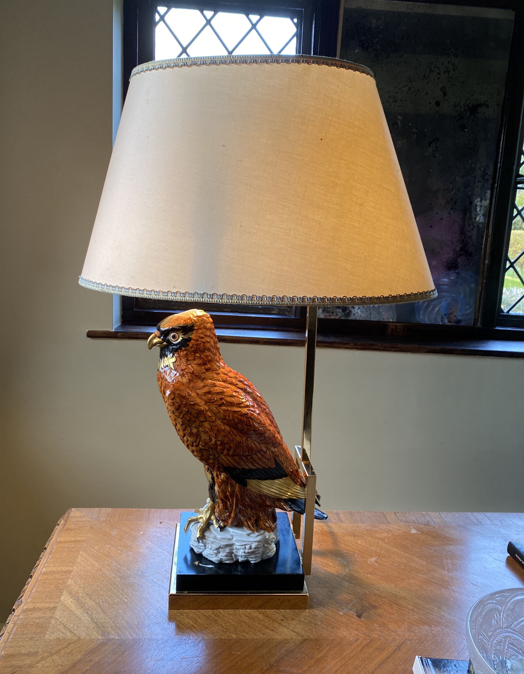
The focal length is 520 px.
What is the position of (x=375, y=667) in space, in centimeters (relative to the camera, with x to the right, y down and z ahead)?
(16, 46, 72)

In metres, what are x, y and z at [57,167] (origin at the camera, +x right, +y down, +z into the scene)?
(-0.55, -0.45, 1.39)

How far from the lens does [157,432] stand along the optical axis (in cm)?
157

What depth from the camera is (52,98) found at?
136 centimetres

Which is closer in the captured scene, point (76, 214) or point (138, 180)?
point (138, 180)

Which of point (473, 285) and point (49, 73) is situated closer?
point (49, 73)

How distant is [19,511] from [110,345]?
1.96 ft

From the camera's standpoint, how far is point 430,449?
165 cm

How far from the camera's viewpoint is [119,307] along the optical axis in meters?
1.59

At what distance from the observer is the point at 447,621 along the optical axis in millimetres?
807

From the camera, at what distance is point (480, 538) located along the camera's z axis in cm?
104

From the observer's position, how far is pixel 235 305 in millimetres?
1736

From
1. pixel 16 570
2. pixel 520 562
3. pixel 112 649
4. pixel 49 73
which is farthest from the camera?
pixel 16 570

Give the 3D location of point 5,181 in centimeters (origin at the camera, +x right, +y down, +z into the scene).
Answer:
(-68, -42, 139)

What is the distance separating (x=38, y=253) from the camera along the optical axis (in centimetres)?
142

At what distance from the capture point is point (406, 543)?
1019mm

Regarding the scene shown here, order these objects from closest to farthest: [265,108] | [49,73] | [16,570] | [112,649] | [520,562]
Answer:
[265,108] → [112,649] → [520,562] → [49,73] → [16,570]

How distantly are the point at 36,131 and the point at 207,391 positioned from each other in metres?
1.01

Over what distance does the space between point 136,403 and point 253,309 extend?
1.56ft

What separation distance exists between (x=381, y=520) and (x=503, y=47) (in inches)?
57.9

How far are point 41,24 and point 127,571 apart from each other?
1315 mm

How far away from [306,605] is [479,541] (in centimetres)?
42

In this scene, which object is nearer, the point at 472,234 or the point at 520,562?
the point at 520,562
